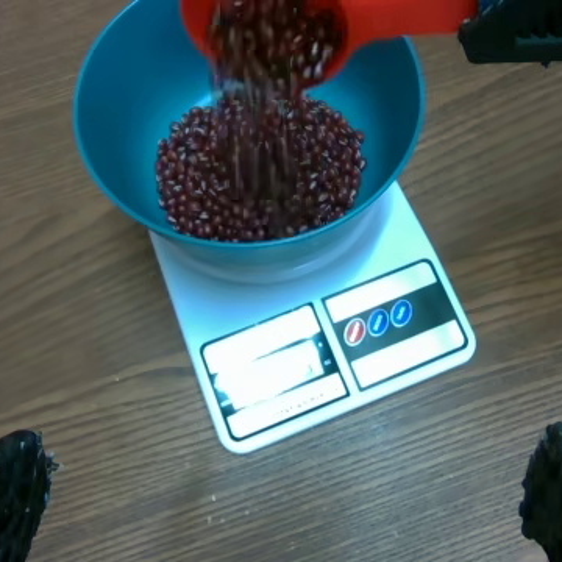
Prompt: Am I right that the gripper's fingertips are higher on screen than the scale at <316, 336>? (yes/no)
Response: No

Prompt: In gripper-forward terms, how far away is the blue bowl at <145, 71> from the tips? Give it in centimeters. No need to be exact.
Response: 23 centimeters

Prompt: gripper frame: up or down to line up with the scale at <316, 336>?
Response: Down

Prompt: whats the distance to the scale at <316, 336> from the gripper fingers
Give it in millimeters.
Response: 188 millimeters

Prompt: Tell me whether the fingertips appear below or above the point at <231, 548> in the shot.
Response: Above

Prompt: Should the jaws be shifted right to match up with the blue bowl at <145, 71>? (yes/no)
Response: No

